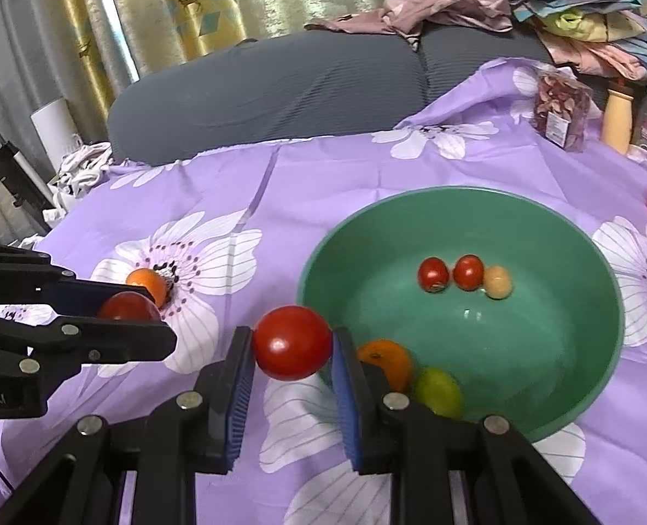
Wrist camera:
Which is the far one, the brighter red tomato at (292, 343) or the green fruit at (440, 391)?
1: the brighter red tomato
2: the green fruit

2

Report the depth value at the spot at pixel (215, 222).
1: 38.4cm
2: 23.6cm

1

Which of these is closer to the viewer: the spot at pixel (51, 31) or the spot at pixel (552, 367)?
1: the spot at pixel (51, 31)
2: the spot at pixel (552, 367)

2

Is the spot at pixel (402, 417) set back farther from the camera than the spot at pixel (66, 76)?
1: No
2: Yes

1

